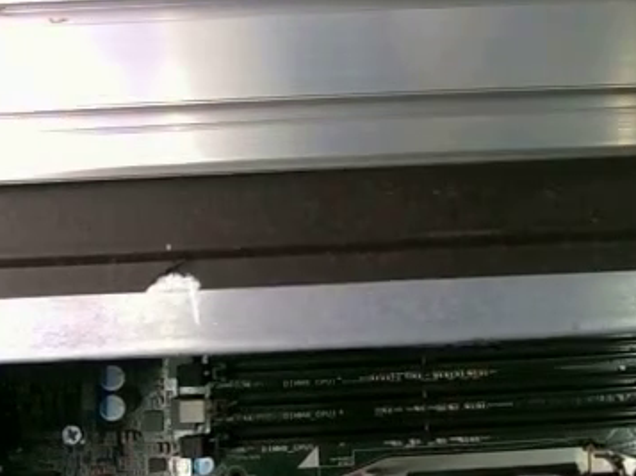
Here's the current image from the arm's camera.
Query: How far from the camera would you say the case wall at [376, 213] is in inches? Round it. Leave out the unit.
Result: 3
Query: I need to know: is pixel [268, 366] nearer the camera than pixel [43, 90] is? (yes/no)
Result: Yes
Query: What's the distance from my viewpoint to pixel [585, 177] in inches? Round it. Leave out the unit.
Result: 3
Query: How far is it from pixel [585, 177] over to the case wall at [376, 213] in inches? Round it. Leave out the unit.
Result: 1
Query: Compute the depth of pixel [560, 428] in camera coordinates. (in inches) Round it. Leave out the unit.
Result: 8
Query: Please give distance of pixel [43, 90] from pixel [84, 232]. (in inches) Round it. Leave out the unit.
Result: 8
